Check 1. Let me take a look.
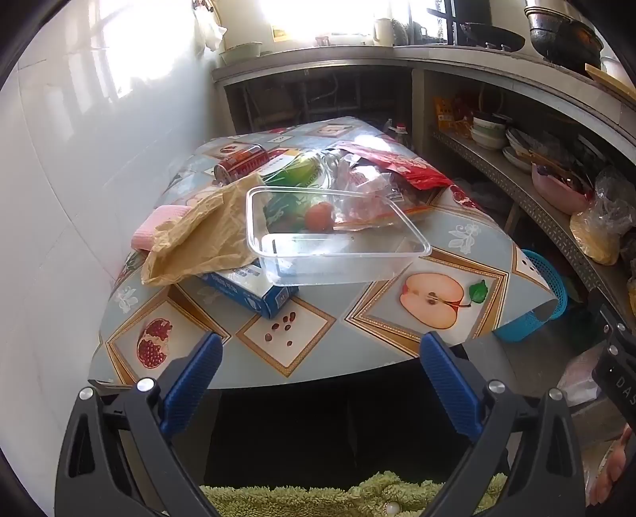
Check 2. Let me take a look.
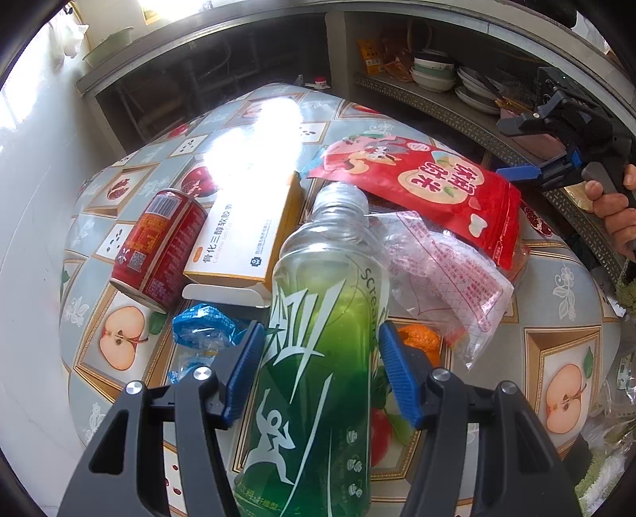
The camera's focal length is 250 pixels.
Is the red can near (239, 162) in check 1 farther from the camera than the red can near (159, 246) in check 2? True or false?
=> true
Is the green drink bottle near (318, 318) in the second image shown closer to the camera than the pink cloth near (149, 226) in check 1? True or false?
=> true
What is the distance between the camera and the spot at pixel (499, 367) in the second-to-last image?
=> 534 mm
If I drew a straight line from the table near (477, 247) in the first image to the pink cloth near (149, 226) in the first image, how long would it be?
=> 451 mm
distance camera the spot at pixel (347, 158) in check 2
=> 209 mm
